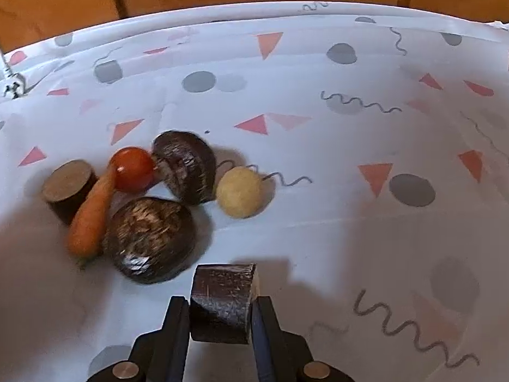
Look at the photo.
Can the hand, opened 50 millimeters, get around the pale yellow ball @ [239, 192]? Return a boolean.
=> true
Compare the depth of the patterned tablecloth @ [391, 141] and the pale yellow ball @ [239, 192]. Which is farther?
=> patterned tablecloth
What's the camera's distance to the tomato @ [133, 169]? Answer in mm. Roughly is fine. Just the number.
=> 192
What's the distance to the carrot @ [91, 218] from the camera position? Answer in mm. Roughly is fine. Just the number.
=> 169
